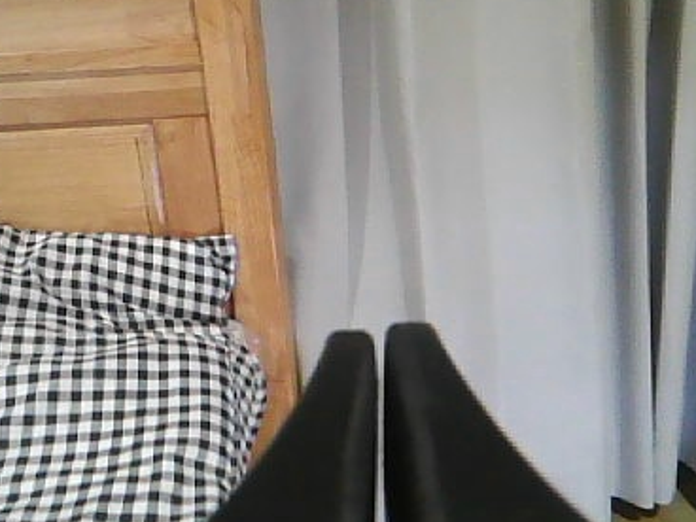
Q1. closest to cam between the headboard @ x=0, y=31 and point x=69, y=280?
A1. The headboard @ x=0, y=31

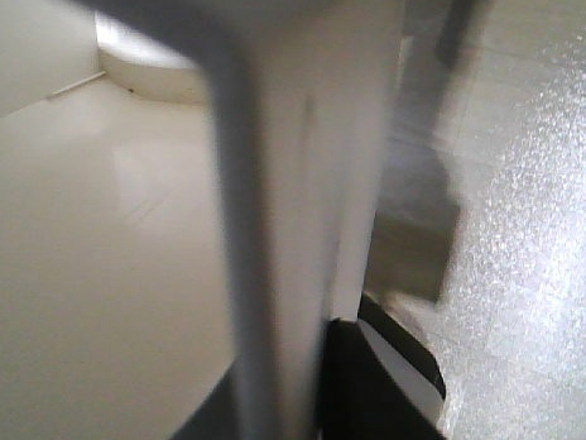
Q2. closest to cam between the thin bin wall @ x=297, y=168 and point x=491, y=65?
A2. The thin bin wall @ x=297, y=168

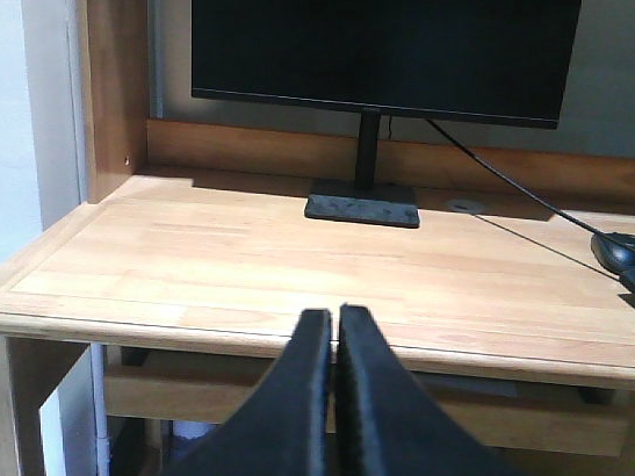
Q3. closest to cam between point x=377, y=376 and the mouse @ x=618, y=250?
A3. Point x=377, y=376

